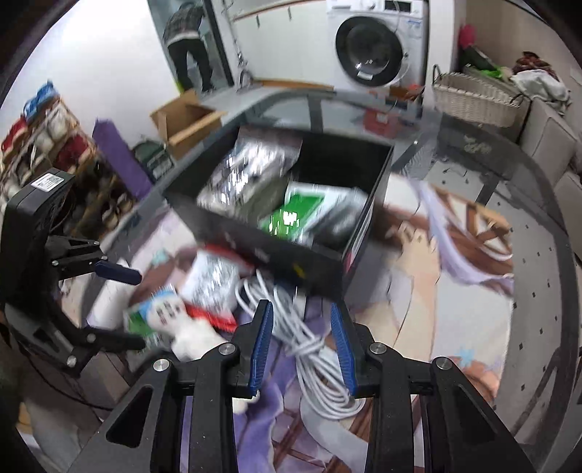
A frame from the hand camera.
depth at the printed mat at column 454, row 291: 16.0 centimetres
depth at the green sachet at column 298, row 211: 19.2 centimetres
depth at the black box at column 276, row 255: 14.9 centimetres
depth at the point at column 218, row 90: 184.2 centimetres
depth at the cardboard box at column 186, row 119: 107.5 centimetres
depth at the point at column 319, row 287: 16.2 centimetres
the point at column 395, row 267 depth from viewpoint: 18.1 centimetres
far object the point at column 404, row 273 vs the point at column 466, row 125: the point at column 466, row 125
